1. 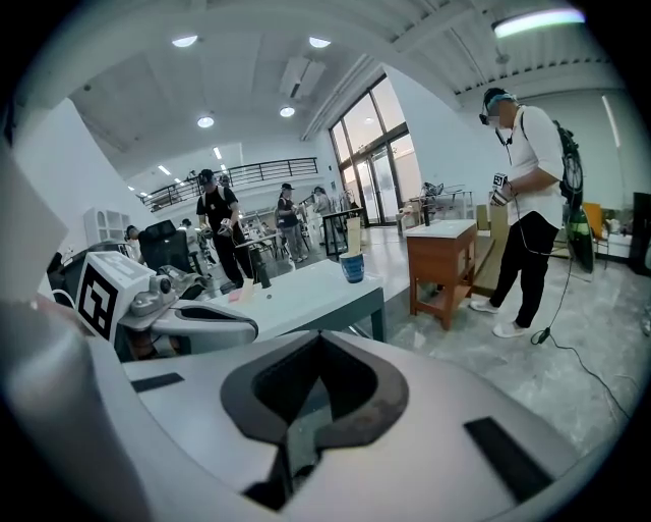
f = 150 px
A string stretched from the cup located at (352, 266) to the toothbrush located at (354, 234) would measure eleven centimetres.
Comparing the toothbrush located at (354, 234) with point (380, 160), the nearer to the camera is the toothbrush located at (354, 234).
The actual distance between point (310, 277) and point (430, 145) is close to three hundred seventy-eight centimetres.
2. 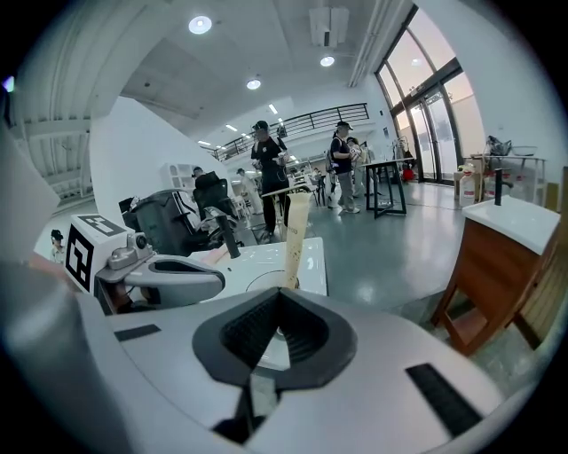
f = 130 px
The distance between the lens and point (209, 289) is twelve centimetres.
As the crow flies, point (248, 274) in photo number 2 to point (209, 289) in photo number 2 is twenty-nine centimetres.
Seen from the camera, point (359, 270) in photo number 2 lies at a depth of ninety-four centimetres.
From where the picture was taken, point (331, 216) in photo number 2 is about two hundred twenty-six centimetres away.
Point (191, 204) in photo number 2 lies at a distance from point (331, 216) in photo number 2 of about two hundred twenty centimetres.
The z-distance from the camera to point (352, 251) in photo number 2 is one hundred nineteen centimetres.
